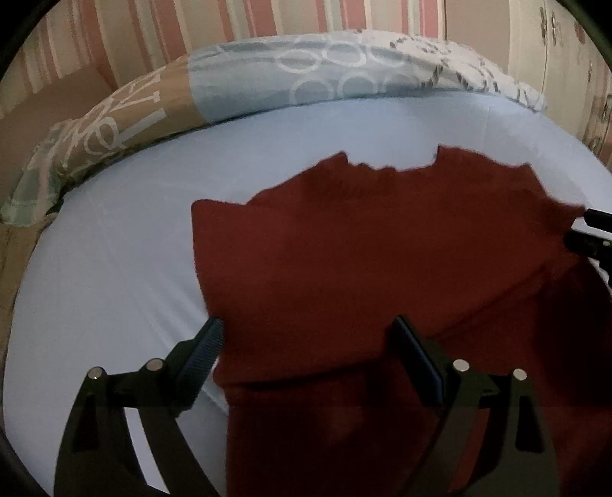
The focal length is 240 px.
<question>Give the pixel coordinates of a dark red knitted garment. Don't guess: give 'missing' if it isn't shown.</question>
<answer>(382, 260)</answer>
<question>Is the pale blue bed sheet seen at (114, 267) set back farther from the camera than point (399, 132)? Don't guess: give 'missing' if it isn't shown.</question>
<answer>no</answer>
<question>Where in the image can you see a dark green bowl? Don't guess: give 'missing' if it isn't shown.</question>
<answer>missing</answer>
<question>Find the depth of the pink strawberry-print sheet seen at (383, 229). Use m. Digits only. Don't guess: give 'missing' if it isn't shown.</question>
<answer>missing</answer>
